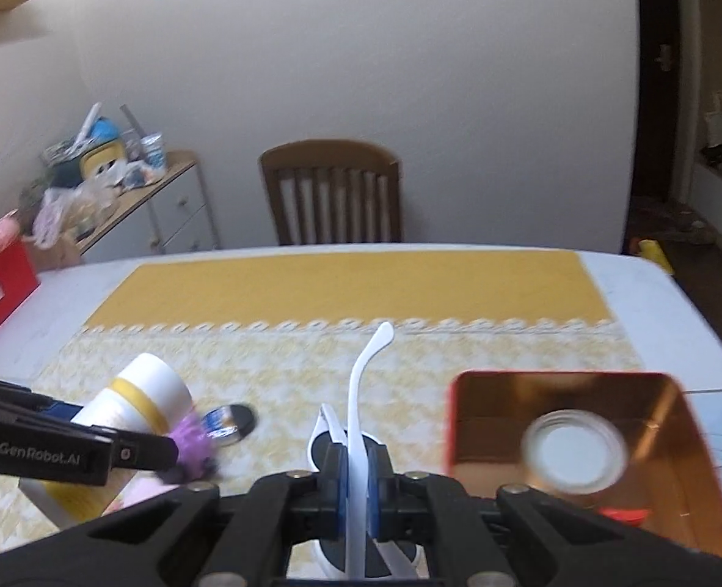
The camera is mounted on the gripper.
Q1. distance camera point [85, 136]
A) 67 centimeters
B) 106 centimeters
A1. B

Q2. Assess if point [215, 169] is at a larger distance from the camera than the round lid @ [576, 450].
A) Yes
B) No
A2. A

Q3. Estimate depth: point [57, 197].
A) 142 centimeters
B) 42 centimeters
C) 263 centimeters
D) 77 centimeters
A3. D

